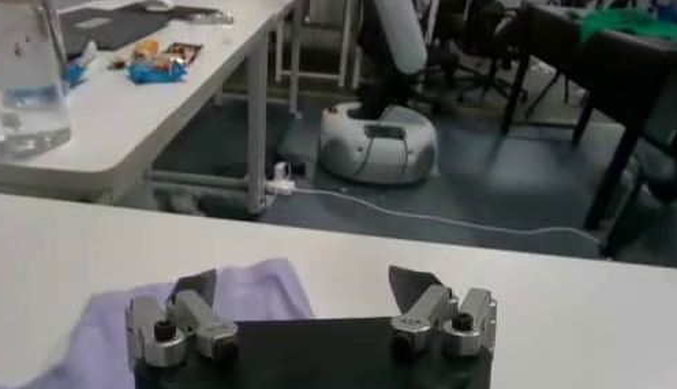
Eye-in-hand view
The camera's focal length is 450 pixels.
(1) hey which is further back, point (339, 130) or the spot at (261, 290)
Solution: Point (339, 130).
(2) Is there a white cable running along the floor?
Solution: Yes, a white cable runs along the floor.
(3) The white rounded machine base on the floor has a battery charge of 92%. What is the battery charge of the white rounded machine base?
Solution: Its battery charge is 92%.
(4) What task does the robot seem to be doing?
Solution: The robot seems to be handling or folding a cloth on a table.
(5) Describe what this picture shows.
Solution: A robot gripper with two fingers is over a white table with a light purple cloth on it, while another table with snack packets, a white rounded machine base, a cable on the floor and dark furniture are in the background.
